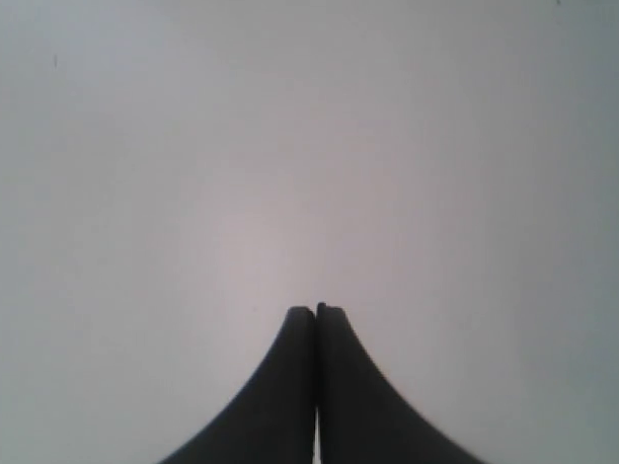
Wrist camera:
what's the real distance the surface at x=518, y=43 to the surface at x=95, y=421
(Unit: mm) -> 378 mm
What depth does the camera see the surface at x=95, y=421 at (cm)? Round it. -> 35 cm
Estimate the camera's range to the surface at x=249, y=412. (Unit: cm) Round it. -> 8 cm
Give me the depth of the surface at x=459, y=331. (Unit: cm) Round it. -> 31 cm
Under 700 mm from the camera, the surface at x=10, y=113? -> Yes
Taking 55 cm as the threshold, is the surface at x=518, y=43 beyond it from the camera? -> No
